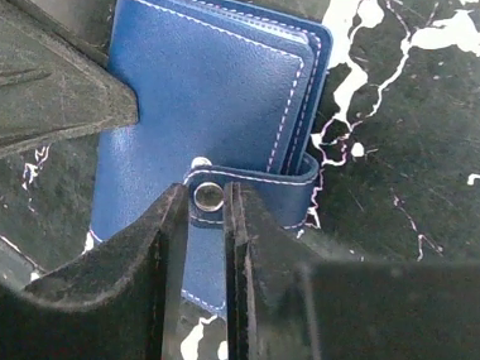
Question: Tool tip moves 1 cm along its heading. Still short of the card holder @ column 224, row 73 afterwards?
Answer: yep

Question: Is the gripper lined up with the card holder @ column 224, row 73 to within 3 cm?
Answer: yep

